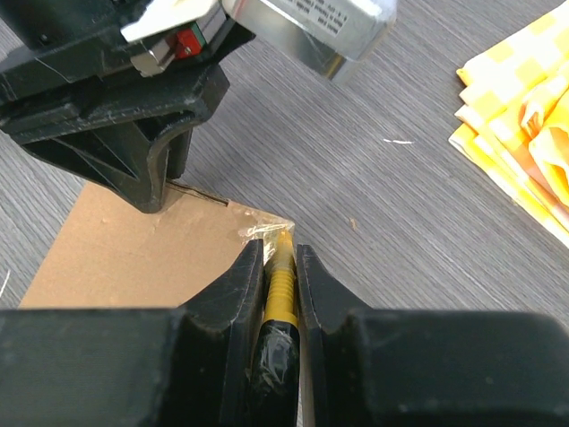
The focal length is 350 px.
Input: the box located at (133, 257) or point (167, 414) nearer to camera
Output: point (167, 414)
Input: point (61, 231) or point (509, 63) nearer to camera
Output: point (61, 231)
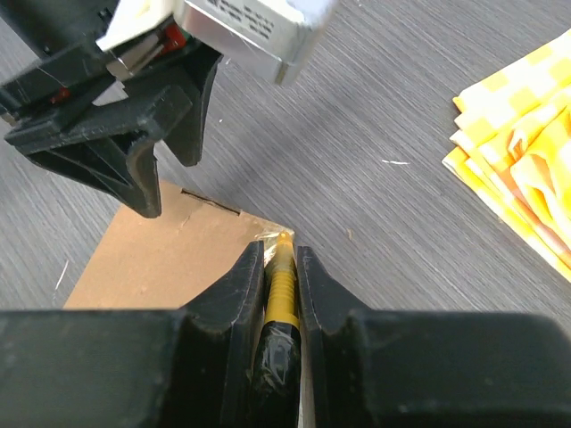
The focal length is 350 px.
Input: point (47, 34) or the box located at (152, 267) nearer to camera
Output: point (47, 34)
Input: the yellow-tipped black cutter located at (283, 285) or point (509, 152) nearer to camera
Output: the yellow-tipped black cutter located at (283, 285)
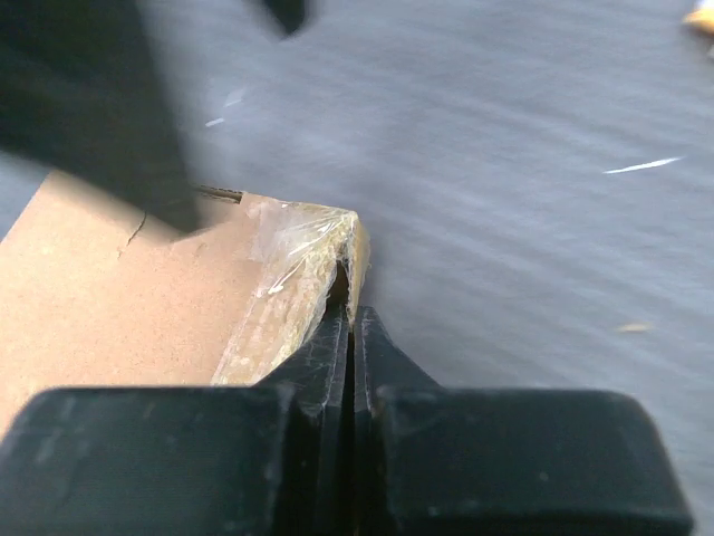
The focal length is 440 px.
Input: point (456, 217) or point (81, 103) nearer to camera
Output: point (81, 103)
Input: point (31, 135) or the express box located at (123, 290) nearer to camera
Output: point (31, 135)
